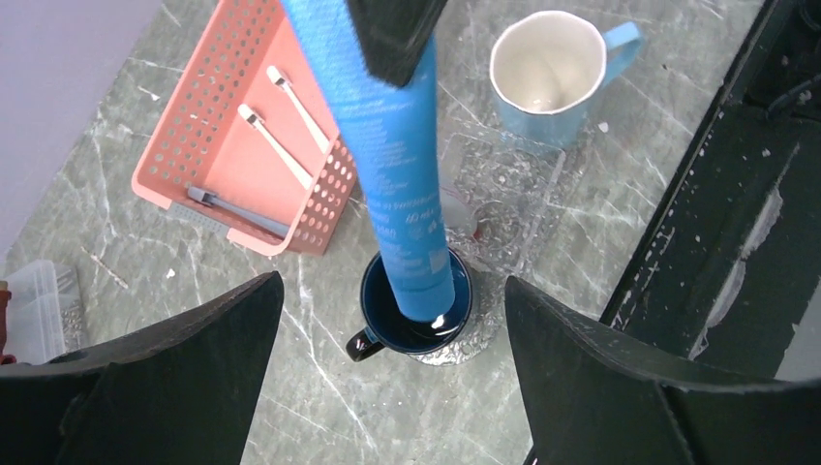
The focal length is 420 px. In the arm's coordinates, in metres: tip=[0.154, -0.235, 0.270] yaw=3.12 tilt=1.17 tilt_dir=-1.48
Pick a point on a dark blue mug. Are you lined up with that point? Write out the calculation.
Dark blue mug: at (403, 333)
Spot straight below the gripper: (415, 296)
Error right in the image: about -0.053 m
Error up in the image: about -0.009 m
Image right, in the arm's axes = (cos(yaw), sin(yaw)) = (cos(3.12), sin(3.12)) = (-1.000, 0.022)
Image up, in the arm's axes = (-sin(yaw), cos(yaw)) = (-0.022, -1.000)
Move = error right * image right + error up * image up = -0.053 * (-1.000, 0.022) + (-0.009) * (-0.022, -1.000) = (0.053, 0.008) m
Goal = tip + move = (0.154, -0.235) + (0.053, 0.008) = (0.207, -0.227) m
Length of the move = sqrt(0.053^2 + 0.008^2) = 0.054 m
Lined up (within 0.02 m)? 0.054 >= 0.02, so no
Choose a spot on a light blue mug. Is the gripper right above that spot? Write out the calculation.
Light blue mug: at (554, 67)
Spot straight below the gripper: (415, 296)
Error right in the image: about 0.085 m
Error up in the image: about 0.216 m
Image right, in the arm's axes = (cos(yaw), sin(yaw)) = (cos(3.12), sin(3.12)) = (-1.000, 0.022)
Image up, in the arm's axes = (-sin(yaw), cos(yaw)) = (-0.022, -1.000)
Move = error right * image right + error up * image up = 0.085 * (-1.000, 0.022) + 0.216 * (-0.022, -1.000) = (-0.090, -0.214) m
Goal = tip + move = (0.154, -0.235) + (-0.090, -0.214) = (0.064, -0.449) m
Length of the move = sqrt((-0.090)^2 + (-0.214)^2) = 0.232 m
Lined up (within 0.02 m)? 0.232 >= 0.02, so no
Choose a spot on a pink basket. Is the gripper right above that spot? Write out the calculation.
Pink basket: at (206, 152)
Spot straight below the gripper: (415, 296)
Error right in the image: about -0.306 m
Error up in the image: about 0.201 m
Image right, in the arm's axes = (cos(yaw), sin(yaw)) = (cos(3.12), sin(3.12)) = (-1.000, 0.022)
Image up, in the arm's axes = (-sin(yaw), cos(yaw)) = (-0.022, -1.000)
Move = error right * image right + error up * image up = -0.306 * (-1.000, 0.022) + 0.201 * (-0.022, -1.000) = (0.302, -0.208) m
Goal = tip + move = (0.154, -0.235) + (0.302, -0.208) = (0.456, -0.443) m
Length of the move = sqrt(0.302^2 + (-0.208)^2) = 0.367 m
Lined up (within 0.02 m)? 0.367 >= 0.02, so no
